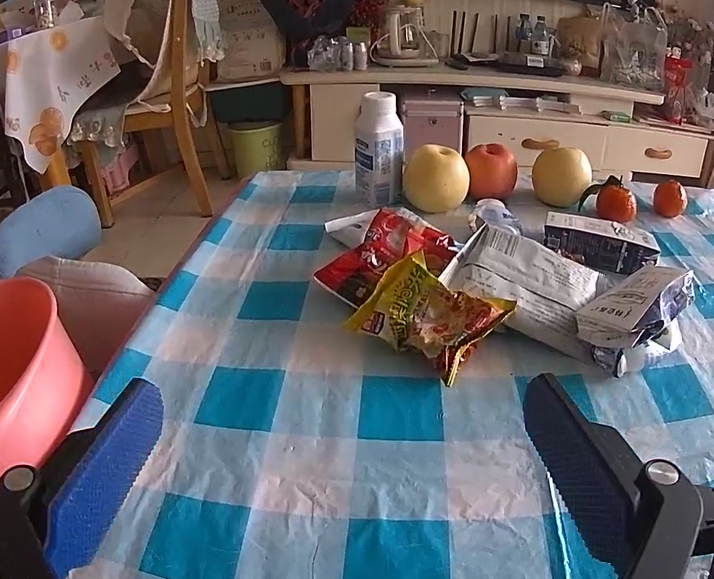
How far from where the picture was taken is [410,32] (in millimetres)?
1373

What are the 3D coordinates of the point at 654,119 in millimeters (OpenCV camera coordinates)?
(1178, -643, 1381)

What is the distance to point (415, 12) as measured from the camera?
140.8 cm

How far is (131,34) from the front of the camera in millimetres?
1245

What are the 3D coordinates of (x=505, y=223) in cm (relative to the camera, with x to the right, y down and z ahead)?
(16.4, -7.1, 46.9)

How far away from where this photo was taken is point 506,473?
0.813ft

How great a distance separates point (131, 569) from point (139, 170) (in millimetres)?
1973

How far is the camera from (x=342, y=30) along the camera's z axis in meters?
1.45

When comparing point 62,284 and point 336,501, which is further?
point 62,284

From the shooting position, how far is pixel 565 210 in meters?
0.53

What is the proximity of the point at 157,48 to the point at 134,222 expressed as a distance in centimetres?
64.7

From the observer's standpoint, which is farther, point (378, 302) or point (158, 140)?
point (158, 140)

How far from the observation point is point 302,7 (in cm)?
129.0

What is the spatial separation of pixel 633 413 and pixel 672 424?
0.112ft

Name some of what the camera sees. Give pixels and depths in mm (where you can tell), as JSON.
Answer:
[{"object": "red wrapper", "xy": [380, 255]}, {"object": "TV cabinet", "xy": [579, 143]}, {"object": "blue-checked tablecloth", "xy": [343, 465], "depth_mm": 259}, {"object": "apple", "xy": [491, 172], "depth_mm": 515}, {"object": "white bag", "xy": [526, 284], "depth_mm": 342}, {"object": "yellow snack wrapper", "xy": [428, 318], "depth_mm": 326}]

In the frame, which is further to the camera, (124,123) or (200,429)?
(124,123)

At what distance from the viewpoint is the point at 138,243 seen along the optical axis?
1.40 meters

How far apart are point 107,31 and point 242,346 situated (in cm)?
127.7
